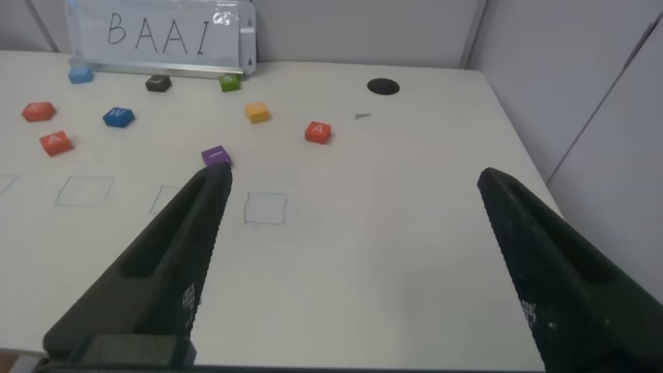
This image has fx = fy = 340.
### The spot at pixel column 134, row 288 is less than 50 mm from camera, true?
no

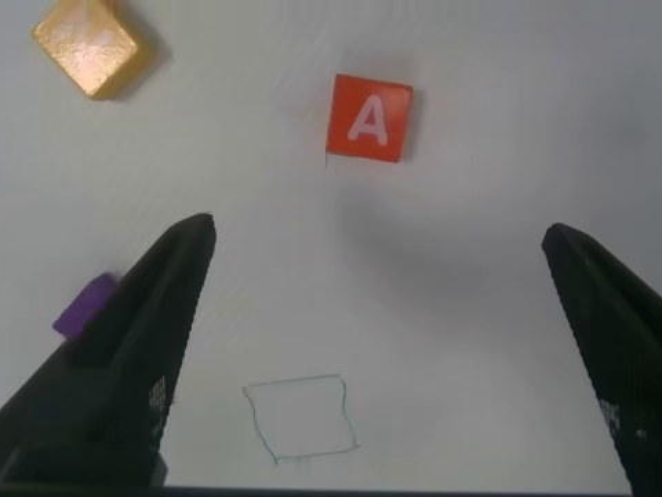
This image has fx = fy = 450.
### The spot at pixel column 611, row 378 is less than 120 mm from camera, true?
yes

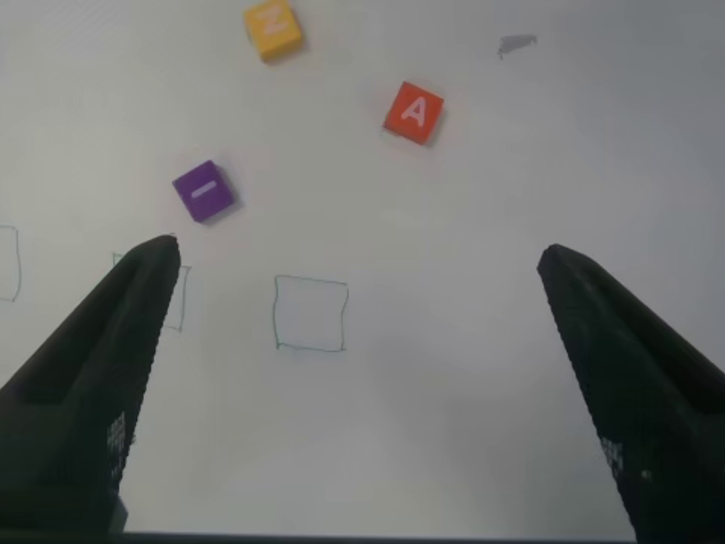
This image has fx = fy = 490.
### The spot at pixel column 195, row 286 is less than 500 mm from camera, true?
yes

